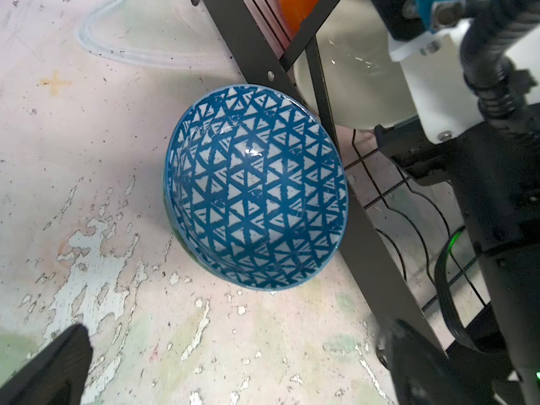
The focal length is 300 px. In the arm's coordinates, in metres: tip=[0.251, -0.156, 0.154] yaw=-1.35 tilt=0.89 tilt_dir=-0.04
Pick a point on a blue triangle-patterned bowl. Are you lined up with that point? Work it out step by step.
Blue triangle-patterned bowl: pixel (256, 188)
Going straight down, the gripper lands at: (171, 311)
Error right in the image: about 0.052 m
Error up in the image: about 0.078 m
Image right, in the arm's axes = (cos(yaw), sin(yaw)) = (cos(-1.35), sin(-1.35)) = (0.219, -0.976)
Image up, in the arm's axes = (-sin(yaw), cos(yaw)) = (0.976, 0.219)
Move = error right * image right + error up * image up = 0.052 * (0.219, -0.976) + 0.078 * (0.976, 0.219) = (0.088, -0.034) m
Target = tip + move = (0.251, -0.156) + (0.088, -0.034) = (0.339, -0.190) m
Length of the move = sqrt(0.088^2 + (-0.034)^2) = 0.094 m
Lined up (within 0.02 m)? 0.094 >= 0.02, so no
